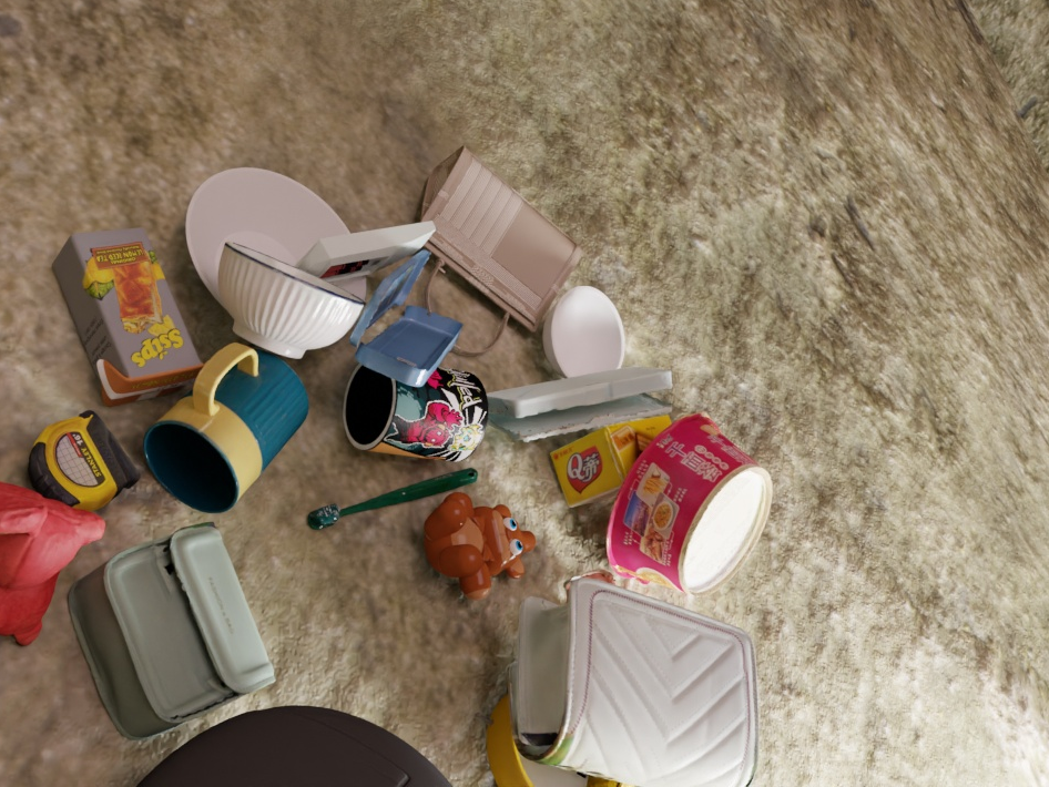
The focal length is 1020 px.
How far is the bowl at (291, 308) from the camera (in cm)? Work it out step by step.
Endpoints: (219, 263), (354, 324)
Actual size: about 11.6 cm
Size in the image = sqrt((354 - 219)^2 + (324 - 263)^2) = 148 px
Depth = focal length * actual size / size in the image = 1020 * 11.6 / 148 = 79.9 cm
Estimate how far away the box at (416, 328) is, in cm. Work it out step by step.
Endpoints: (429, 251), (356, 360)
Actual size: about 11.4 cm
Size in the image = sqrt((429 - 356)^2 + (360 - 251)^2) = 131 px
Depth = focal length * actual size / size in the image = 1020 * 11.4 / 131 = 88.8 cm
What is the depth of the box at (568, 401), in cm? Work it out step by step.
Endpoints: (488, 419), (672, 385)
Actual size: about 18.6 cm
Size in the image = sqrt((672 - 488)^2 + (419 - 385)^2) = 187 px
Depth = focal length * actual size / size in the image = 1020 * 18.6 / 187 = 101.5 cm
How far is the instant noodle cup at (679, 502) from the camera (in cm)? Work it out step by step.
Endpoints: (729, 439), (615, 574)
Actual size: about 16.9 cm
Size in the image = sqrt((729 - 615)^2 + (574 - 439)^2) = 177 px
Depth = focal length * actual size / size in the image = 1020 * 16.9 / 177 = 97.4 cm
